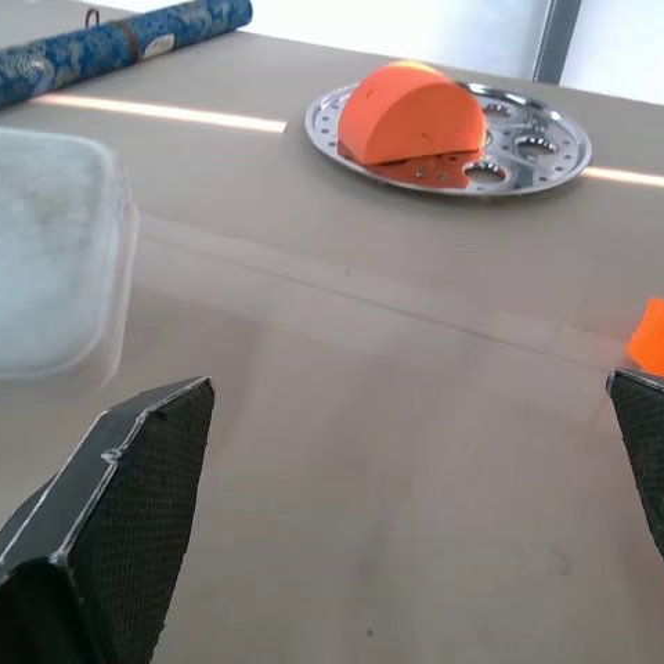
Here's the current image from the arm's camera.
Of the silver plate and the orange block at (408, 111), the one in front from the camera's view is the orange block.
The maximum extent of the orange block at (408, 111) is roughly 4in.
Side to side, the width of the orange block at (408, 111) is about 2in.
